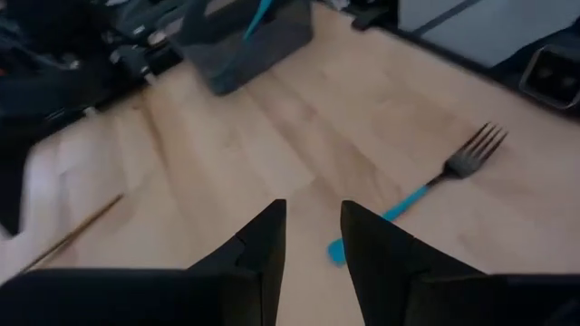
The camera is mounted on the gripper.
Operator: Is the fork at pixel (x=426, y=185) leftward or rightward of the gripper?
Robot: Right.
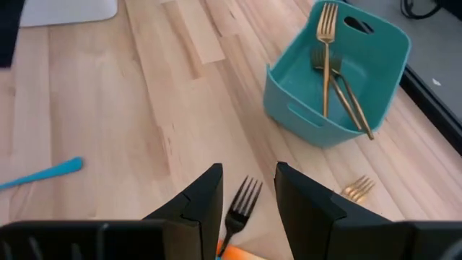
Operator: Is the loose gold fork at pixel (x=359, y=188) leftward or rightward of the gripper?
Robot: Right.
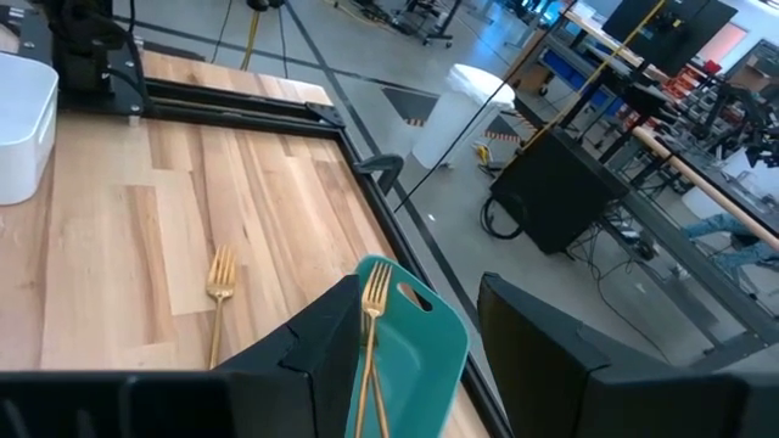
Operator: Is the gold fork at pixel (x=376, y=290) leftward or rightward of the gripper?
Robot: Left.
